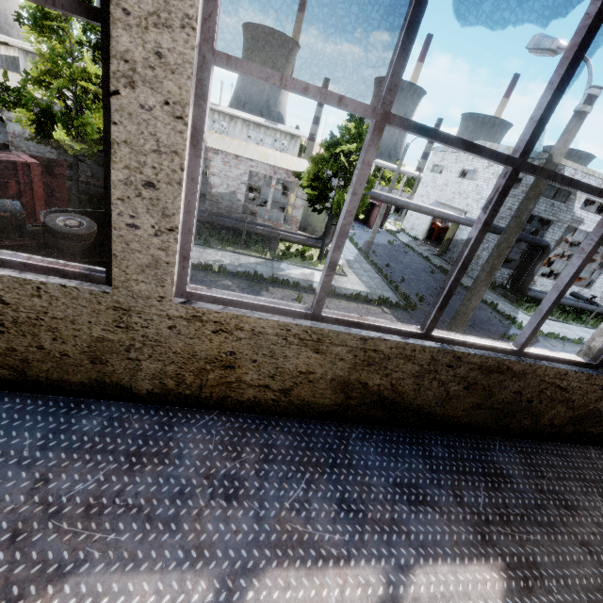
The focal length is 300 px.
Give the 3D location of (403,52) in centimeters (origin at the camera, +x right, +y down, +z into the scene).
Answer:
(51, -123, 149)

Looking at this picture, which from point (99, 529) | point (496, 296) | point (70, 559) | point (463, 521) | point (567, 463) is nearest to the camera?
point (70, 559)

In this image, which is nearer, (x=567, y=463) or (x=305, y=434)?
(x=305, y=434)

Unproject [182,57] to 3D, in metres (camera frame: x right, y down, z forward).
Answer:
(-0.53, -1.09, 1.35)

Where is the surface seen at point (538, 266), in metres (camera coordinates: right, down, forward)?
(18.76, -2.80, 23.88)

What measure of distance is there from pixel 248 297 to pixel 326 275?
1.85 feet

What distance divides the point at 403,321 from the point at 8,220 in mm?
15828

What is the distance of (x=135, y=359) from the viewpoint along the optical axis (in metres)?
2.07

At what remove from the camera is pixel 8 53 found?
115ft

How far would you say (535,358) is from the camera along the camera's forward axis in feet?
8.67

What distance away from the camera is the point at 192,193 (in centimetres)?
168

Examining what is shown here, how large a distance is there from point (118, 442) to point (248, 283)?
1329 centimetres

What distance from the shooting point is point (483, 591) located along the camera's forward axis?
1.78 m

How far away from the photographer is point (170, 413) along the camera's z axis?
2.26 metres

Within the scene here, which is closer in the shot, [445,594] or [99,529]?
[99,529]

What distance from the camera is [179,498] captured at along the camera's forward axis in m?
1.78

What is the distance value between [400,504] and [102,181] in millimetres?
25041

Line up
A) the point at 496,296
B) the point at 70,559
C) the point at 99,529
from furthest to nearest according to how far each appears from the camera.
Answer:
the point at 496,296 > the point at 99,529 > the point at 70,559

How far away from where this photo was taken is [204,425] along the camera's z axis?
225cm

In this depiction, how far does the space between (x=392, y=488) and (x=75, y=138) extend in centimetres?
1893

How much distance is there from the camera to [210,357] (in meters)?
2.14

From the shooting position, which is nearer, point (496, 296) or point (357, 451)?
point (357, 451)

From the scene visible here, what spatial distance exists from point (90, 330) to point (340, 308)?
13.8 metres
